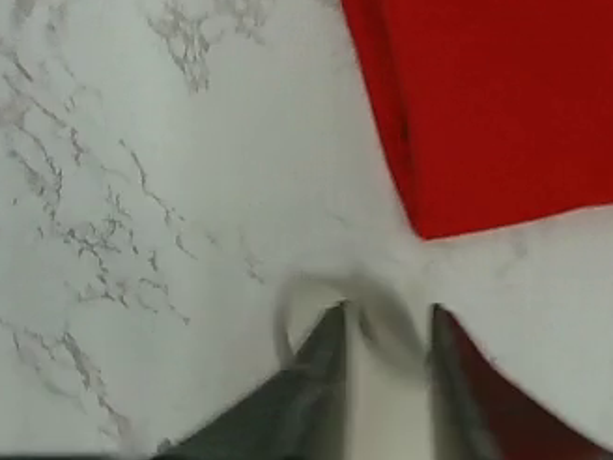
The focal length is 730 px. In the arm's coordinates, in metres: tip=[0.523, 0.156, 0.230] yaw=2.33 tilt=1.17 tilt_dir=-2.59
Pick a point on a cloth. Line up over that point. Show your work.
Cloth: at (522, 71)
Spot straight below the gripper: (175, 377)
Gap right in the picture ≈ 0.197 m
Gap up in the picture ≈ 0.191 m
Picture right, in the arm's axes = (cos(yaw), sin(yaw)) = (cos(2.33), sin(2.33)) = (-0.688, 0.725)
Picture up, in the arm's axes = (-sin(yaw), cos(yaw)) = (-0.725, -0.688)
Move = gap right × picture right + gap up × picture up = 0.197 × (-0.688, 0.725) + 0.191 × (-0.725, -0.688) = (-0.274, 0.011) m
Goal = tip + move = (0.523, 0.156) + (-0.274, 0.011) = (0.249, 0.167) m
Length of the move = √((-0.274)² + 0.011²) = 0.274 m
Lined up before moving (within 0.02 m)? 0.274 ≥ 0.02, so no
